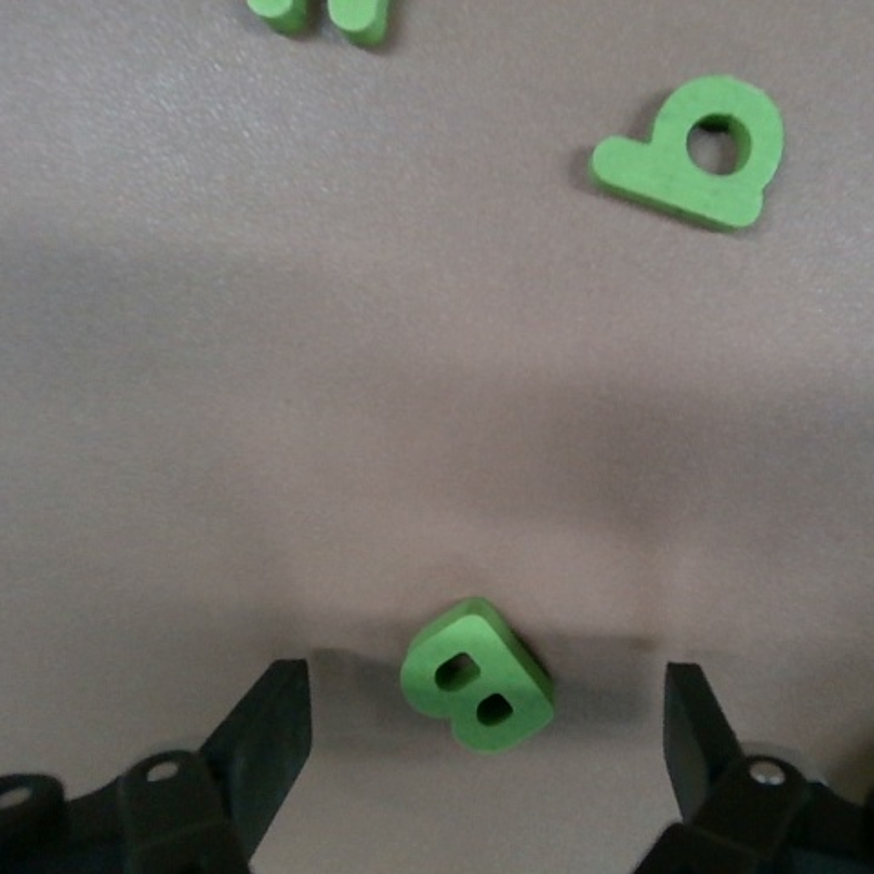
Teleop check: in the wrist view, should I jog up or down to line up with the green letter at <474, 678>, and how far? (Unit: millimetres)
Nudge it 13 millimeters up.

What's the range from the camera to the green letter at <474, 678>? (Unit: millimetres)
The green letter at <474, 678> sits about 151 millimeters away.

